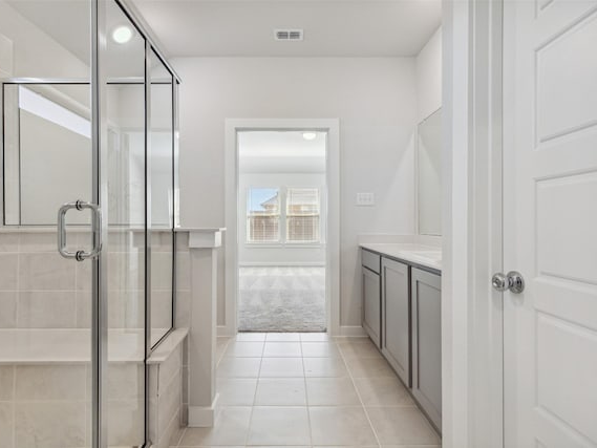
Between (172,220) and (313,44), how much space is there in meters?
2.22

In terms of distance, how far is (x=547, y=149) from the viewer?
100cm

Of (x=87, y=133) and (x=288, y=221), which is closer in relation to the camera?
(x=87, y=133)

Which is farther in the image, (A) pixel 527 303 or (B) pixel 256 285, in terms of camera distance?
(B) pixel 256 285

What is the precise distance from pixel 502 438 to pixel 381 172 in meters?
2.53

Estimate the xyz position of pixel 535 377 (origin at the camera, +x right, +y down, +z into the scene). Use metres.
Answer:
(0.72, 0.47, 1.06)

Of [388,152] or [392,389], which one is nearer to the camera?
[392,389]

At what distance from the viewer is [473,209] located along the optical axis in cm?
117

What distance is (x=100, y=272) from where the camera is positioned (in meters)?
1.20

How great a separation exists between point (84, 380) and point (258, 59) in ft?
10.1

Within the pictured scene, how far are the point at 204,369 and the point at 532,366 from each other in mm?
1474

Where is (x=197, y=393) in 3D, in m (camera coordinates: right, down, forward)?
(-0.54, 0.92, 1.80)

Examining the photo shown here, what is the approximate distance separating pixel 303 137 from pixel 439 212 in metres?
4.08

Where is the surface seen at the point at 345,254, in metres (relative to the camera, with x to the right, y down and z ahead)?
(0.46, 0.30, 3.34)

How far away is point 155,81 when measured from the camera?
1702mm

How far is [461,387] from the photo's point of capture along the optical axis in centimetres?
121

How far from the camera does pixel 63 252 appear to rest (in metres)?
1.08

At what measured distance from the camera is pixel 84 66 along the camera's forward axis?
1183 mm

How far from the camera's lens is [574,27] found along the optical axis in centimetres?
92

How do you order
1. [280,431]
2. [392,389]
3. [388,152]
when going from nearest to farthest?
[280,431]
[392,389]
[388,152]

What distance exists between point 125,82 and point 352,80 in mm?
2453

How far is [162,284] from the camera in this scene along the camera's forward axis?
1701 mm

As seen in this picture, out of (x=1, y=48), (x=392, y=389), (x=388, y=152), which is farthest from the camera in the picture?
(x=388, y=152)
